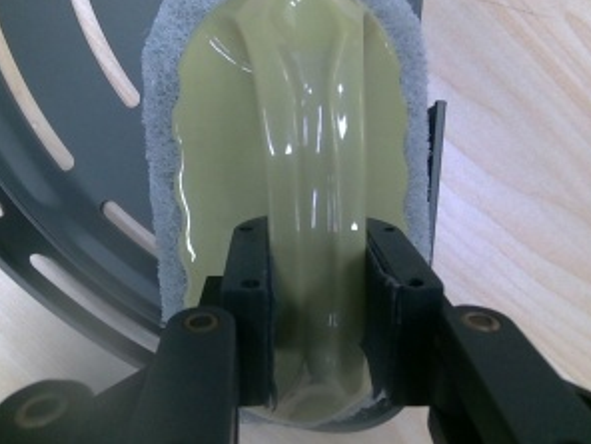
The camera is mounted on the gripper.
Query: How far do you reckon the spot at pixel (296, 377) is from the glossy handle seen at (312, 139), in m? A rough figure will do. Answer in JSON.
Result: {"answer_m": 0.05}
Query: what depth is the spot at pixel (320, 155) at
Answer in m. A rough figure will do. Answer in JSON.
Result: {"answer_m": 0.09}
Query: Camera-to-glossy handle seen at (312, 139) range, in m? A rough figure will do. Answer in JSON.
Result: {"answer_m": 0.09}
